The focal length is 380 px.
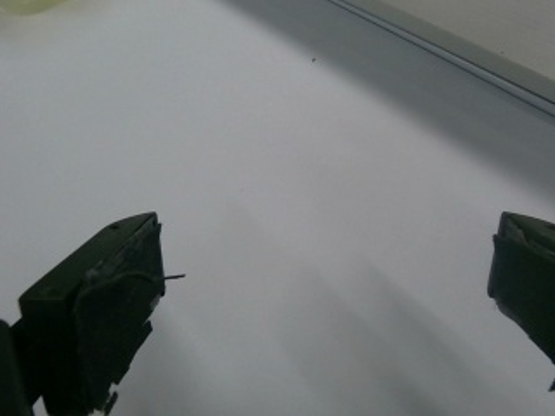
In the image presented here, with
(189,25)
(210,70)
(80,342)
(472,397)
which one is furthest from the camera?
(189,25)

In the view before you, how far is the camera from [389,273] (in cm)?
13.9

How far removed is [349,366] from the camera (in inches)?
4.87

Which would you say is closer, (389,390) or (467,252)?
(389,390)

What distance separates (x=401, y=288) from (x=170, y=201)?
103 millimetres

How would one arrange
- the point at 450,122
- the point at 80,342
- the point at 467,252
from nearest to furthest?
the point at 80,342 → the point at 467,252 → the point at 450,122

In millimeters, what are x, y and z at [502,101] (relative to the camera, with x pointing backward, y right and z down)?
(-176, 108, -51)

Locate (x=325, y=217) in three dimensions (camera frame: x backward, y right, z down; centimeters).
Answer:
(-15.5, 2.0, 0.4)

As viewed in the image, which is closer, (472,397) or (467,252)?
(472,397)

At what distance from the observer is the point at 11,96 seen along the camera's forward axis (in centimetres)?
22.1

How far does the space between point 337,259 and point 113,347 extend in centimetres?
9.1

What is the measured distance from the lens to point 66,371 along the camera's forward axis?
63 mm

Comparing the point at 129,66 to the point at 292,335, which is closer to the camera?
the point at 292,335

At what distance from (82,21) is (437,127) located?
0.238 metres

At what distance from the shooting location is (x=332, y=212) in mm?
156

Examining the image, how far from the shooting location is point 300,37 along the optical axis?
0.724 feet

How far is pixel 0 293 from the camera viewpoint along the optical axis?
154 mm

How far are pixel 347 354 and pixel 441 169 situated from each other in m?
0.089

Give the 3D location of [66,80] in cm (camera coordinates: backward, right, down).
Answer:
(-22.3, -12.2, -7.4)

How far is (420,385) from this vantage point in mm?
118

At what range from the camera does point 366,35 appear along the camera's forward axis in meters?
0.214

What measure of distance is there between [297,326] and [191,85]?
0.470 feet

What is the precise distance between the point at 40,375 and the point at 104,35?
0.784 feet
